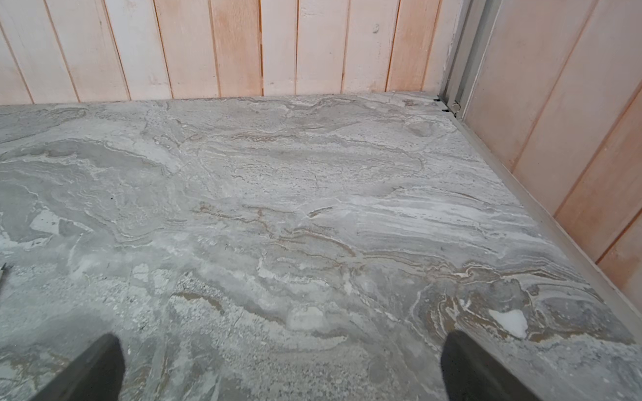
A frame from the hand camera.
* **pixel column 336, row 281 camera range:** 0.24 meters
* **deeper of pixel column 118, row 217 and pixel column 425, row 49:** Pixel column 425, row 49
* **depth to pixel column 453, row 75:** 0.47 meters
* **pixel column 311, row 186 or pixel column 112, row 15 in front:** Pixel column 311, row 186
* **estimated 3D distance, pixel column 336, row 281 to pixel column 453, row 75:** 0.36 meters
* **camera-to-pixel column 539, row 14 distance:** 0.36 meters
